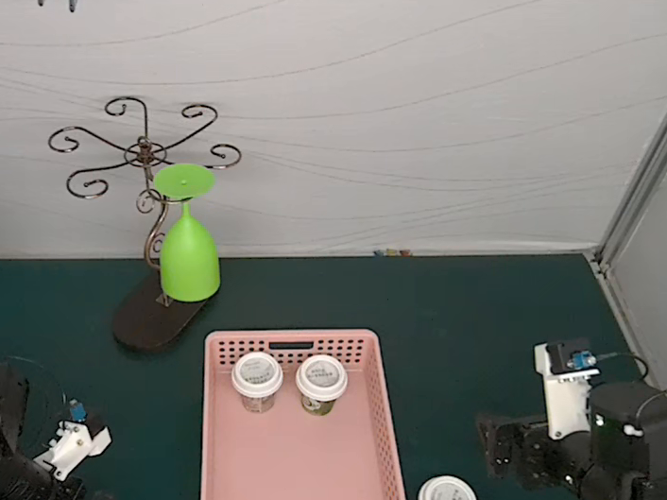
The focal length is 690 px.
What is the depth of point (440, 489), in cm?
87.5
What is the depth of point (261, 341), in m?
1.029
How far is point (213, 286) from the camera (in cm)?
95.4
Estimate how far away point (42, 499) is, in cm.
70.8
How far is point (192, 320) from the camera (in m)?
1.131
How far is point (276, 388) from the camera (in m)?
0.978
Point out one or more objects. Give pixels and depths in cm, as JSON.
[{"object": "yogurt cup", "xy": [258, 375], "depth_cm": 99.2}, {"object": "yogurt cup", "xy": [321, 378], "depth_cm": 99.7}, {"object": "dark metal cup tree stand", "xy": [150, 319], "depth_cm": 112.5}, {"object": "green upturned goblet", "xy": [185, 275], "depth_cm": 93.1}]
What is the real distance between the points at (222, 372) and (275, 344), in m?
0.095
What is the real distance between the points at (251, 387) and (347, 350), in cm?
17.1
